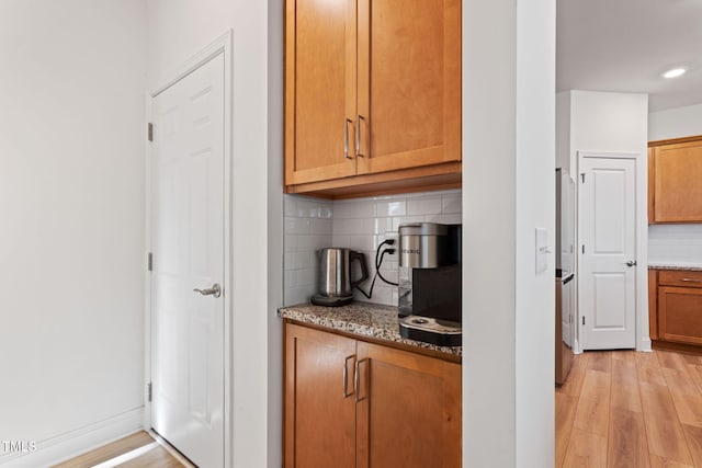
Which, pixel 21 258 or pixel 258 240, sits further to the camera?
pixel 21 258

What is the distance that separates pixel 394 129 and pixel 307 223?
66cm

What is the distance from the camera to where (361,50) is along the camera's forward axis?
128 centimetres

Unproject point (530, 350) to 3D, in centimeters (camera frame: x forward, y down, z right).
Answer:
(104, 34, 53)

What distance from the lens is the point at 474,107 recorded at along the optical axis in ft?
3.11

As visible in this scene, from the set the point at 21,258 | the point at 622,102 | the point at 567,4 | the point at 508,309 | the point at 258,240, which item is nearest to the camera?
the point at 508,309

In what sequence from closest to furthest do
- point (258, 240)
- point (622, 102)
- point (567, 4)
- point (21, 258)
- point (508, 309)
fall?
point (508, 309) < point (258, 240) < point (21, 258) < point (567, 4) < point (622, 102)

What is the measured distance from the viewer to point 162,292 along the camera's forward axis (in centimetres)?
217

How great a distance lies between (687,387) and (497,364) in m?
3.31

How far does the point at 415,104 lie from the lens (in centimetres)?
115

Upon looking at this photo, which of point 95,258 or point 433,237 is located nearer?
point 433,237

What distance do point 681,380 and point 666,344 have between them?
3.70 feet

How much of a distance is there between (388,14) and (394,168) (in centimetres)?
52

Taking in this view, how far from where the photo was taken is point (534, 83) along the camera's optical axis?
1090 mm

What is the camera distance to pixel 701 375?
3215 mm

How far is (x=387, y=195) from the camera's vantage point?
1.60m

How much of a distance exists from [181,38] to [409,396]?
2147 millimetres

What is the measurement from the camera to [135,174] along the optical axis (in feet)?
7.42

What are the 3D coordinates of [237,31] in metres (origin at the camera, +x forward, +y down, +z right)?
(1.62, -0.92, -0.52)

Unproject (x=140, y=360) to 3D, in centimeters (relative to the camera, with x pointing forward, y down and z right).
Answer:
(229, 81, -135)

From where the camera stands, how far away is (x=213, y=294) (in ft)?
5.65

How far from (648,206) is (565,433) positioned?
11.0ft
